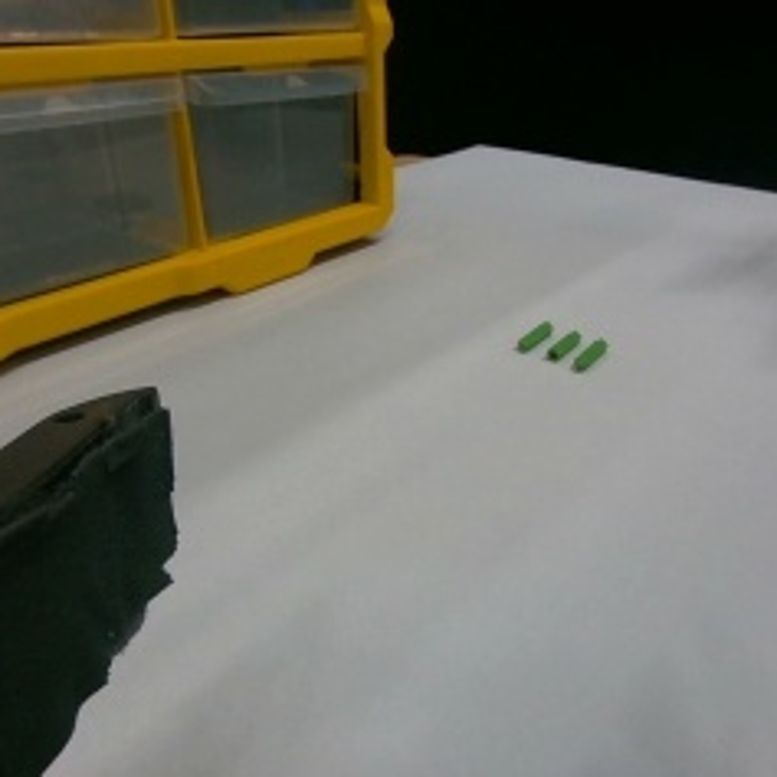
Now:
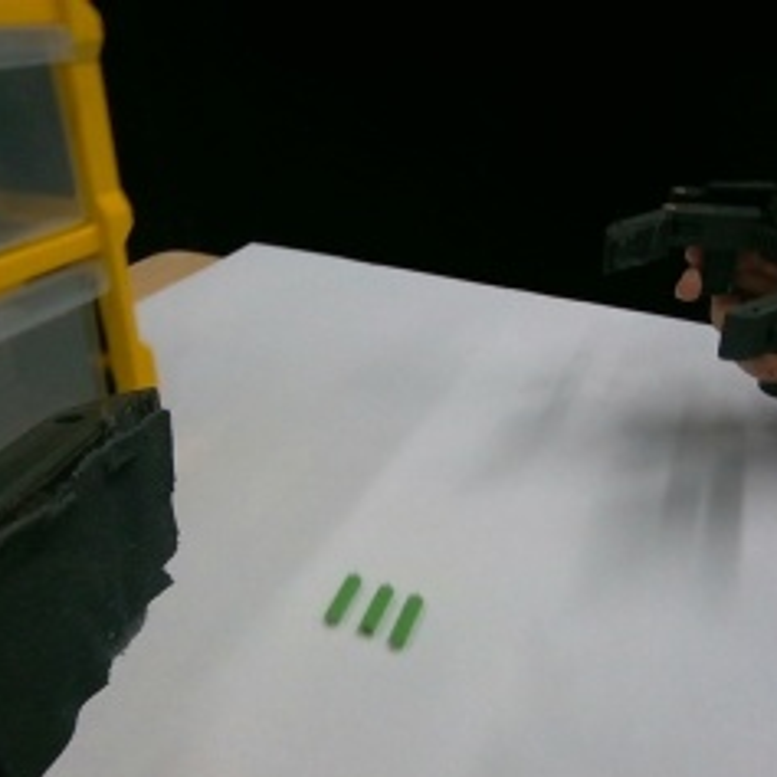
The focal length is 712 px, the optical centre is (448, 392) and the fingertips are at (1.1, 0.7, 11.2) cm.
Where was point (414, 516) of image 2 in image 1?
[607, 302]
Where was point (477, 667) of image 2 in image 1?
[651, 390]
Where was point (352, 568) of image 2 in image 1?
[546, 319]
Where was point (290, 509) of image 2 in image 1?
[494, 288]
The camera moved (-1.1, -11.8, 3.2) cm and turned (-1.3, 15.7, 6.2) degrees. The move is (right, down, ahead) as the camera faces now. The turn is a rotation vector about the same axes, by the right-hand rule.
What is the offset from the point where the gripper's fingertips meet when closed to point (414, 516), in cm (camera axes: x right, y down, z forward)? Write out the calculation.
Match in image 1: (607, 302)
Lens distortion: small
With the camera's turn undone = (607, 302) rotated by (1.3, -15.7, -6.2) degrees = (399, 282)
Shift in y = 282 - 516 = -234 px
Pixels from centre = 282 - 392 = -110 px
Depth = (focal length · move down - pixels from centre · move ahead) / shift = (712 · (-11.8) - (-110) · 3.2) / (-234) = (-8401.6 - (-352)) / (-234) = -8049.6 / (-234) = 34.4 cm
Right of the camera = (x - centre x) · depth / focal length = (414 - 448) · 34.4 / 712 = -1.6 cm
Down from the camera = (y - centre y) · depth / focal length = (516 - 392) · 34.4 / 712 = 6.0 cm
From the fingertips = (right, down, depth) - fingertips = (-1.6, 6.0, 34.4) - (1.1, 0.7, 11.2) = (-2.7, 5.3, 23.2) cm
Between the fingers? no
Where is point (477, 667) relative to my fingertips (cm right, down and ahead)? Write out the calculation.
Match in image 1: (651, 390)
Lens distortion: small
With the camera's turn undone = (651, 390) rotated by (1.3, -15.7, -6.2) degrees = (449, 363)
Shift in y = 363 - 667 = -304 px
Pixels from centre = 363 - 392 = -29 px
Depth = (focal length · move down - pixels from centre · move ahead) / shift = (712 · (-11.8) - (-29) · 3.2) / (-304) = (-8401.6 - (-92.8)) / (-304) = -8308.8 / (-304) = 27.3 cm
Right of the camera = (x - centre x) · depth / focal length = (477 - 448) · 27.3 / 712 = 1.1 cm
Down from the camera = (y - centre y) · depth / focal length = (667 - 392) · 27.3 / 712 = 10.5 cm
From the fingertips = (right, down, depth) - fingertips = (1.1, 10.5, 27.3) - (1.1, 0.7, 11.2) = (0.0, 9.8, 16.1) cm
Between the fingers? no
